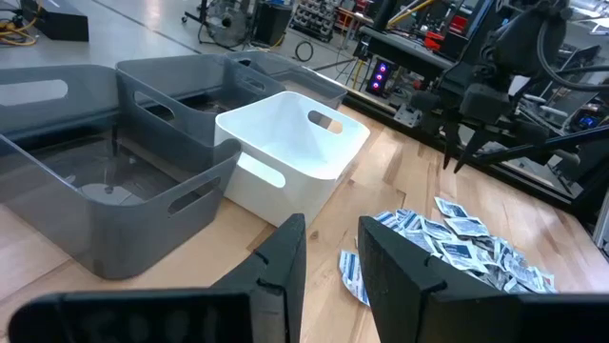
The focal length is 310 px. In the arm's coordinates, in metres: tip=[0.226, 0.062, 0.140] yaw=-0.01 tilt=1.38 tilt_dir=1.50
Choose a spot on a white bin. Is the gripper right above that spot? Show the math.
White bin: pixel (297, 156)
Spot straight below the gripper: below the picture
Gap right in the picture ≈ 0.025 m
Gap up in the picture ≈ 0.337 m
Picture right, in the arm's axes = (cos(yaw), sin(yaw)) = (cos(-0.01), sin(-0.01)) = (1.000, -0.010)
Picture up, in the arm's axes = (-sin(yaw), cos(yaw)) = (0.010, 1.000)
Move = gap right × picture right + gap up × picture up = 0.025 × (1.000, -0.010) + 0.337 × (0.010, 1.000) = (0.028, 0.337) m
Target = tip + move = (0.226, 0.062) + (0.028, 0.337) = (0.254, 0.399) m
Length of the move = √(0.028² + 0.337²) = 0.338 m
Lined up (within 0.02 m)? 0.338 ≥ 0.02, so no
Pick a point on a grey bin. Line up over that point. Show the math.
Grey bin: pixel (112, 182)
Spot straight below the gripper: below the picture
Gap right in the picture ≈ -0.181 m
Gap up in the picture ≈ 0.202 m
Picture right, in the arm's axes = (cos(yaw), sin(yaw)) = (cos(-0.01), sin(-0.01)) = (1.000, -0.010)
Picture up, in the arm's axes = (-sin(yaw), cos(yaw)) = (0.010, 1.000)
Move = gap right × picture right + gap up × picture up = -0.181 × (1.000, -0.010) + 0.202 × (0.010, 1.000) = (-0.179, 0.204) m
Target = tip + move = (0.226, 0.062) + (-0.179, 0.204) = (0.047, 0.266) m
Length of the move = √((-0.179)² + 0.204²) = 0.271 m
Already lined up (within 0.02 m)? 0.271 ≥ 0.02, so no
